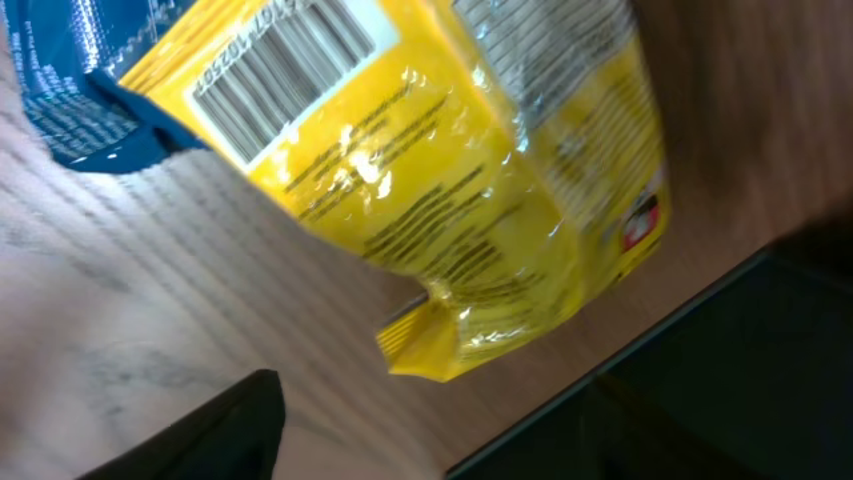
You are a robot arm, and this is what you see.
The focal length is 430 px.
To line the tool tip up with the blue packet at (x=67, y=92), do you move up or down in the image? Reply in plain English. Should be up.
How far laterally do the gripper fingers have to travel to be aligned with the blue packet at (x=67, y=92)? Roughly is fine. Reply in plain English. Looks like 0.08 m left.
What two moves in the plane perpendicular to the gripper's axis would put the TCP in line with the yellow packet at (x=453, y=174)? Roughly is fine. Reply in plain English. You'd move 0.01 m right and 0.05 m up.
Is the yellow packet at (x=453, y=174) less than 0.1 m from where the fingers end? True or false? True.
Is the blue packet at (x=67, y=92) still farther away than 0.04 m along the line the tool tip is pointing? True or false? False.
